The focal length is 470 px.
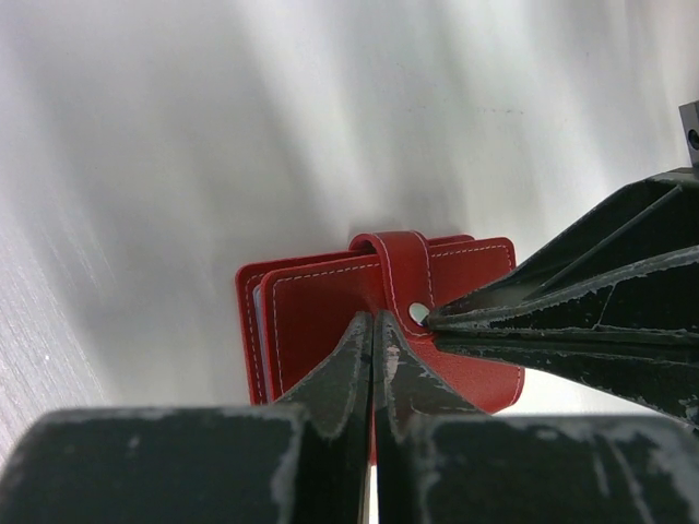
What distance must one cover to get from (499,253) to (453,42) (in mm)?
94

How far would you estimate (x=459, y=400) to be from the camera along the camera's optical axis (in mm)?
79

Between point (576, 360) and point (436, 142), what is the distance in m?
0.11

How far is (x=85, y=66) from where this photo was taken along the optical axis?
13.2cm

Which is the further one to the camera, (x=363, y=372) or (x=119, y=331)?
(x=119, y=331)

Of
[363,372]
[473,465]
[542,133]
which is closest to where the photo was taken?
[473,465]

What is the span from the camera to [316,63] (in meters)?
0.17

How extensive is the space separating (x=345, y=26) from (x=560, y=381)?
7.79 inches

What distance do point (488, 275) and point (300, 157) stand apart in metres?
0.08

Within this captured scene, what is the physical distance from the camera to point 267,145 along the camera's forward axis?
0.519ft

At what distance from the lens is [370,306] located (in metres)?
0.15

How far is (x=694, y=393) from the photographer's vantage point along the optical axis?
89 mm

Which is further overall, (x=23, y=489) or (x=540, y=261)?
(x=540, y=261)

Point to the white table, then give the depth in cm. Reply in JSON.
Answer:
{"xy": [73, 164], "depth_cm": 13.1}

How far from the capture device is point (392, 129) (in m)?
0.18

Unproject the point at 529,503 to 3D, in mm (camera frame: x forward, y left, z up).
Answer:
(29, -11, -15)

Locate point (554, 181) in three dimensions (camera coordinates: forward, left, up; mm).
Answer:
(235, -105, 41)

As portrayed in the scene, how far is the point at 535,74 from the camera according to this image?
227 mm
